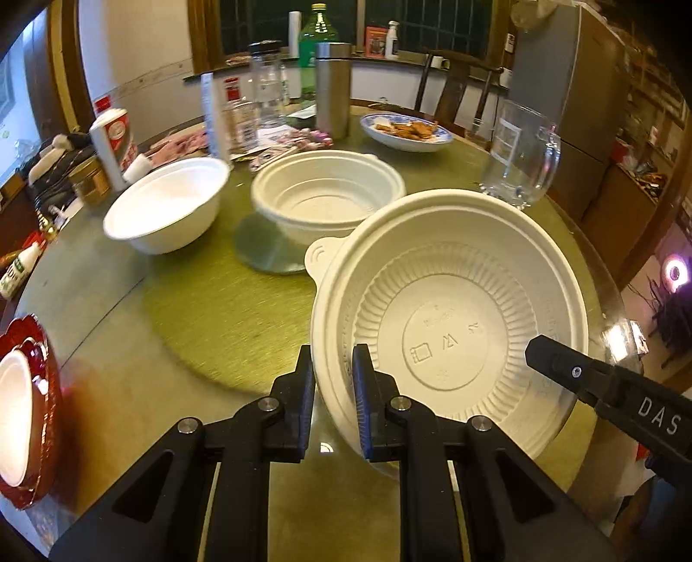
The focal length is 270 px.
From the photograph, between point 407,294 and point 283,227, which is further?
point 283,227

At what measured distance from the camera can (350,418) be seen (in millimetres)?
97

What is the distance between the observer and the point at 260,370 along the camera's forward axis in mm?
186

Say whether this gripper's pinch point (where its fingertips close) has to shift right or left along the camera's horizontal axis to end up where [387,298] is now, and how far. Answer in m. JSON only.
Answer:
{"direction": "right", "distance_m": 0.031}

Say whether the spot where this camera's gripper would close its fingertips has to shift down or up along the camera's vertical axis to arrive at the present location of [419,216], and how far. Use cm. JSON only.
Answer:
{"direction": "up", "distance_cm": 6.9}

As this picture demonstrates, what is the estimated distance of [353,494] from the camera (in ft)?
0.48

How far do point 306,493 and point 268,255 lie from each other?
0.21 metres

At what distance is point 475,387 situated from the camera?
0.14 m

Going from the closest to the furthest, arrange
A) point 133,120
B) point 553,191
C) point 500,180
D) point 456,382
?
point 456,382, point 500,180, point 553,191, point 133,120

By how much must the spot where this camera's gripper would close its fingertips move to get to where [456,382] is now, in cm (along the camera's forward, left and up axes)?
(0.8, -7.3, -2.4)

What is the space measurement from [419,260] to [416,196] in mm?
40

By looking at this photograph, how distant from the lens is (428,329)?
0.15m

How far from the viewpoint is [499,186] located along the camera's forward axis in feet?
1.01

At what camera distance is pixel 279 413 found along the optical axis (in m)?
0.08

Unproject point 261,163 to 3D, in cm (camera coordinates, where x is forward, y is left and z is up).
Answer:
(34.3, 10.2, 17.1)

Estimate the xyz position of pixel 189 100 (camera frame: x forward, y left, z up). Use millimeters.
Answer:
(1148, 861, 1095)

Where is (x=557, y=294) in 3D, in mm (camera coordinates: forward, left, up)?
(112, -127, -6)

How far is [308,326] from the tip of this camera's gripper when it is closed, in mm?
82

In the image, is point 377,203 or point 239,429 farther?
point 377,203

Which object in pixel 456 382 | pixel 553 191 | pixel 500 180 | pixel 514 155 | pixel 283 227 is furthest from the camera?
pixel 553 191

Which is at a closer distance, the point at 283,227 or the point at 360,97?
the point at 283,227

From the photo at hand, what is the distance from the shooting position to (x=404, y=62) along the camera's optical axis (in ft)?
3.52

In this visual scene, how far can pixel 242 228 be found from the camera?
0.906ft

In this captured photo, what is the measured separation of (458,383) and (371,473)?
0.09 m

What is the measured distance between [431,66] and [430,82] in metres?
0.10

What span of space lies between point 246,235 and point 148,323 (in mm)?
143

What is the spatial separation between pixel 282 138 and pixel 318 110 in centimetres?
8.5
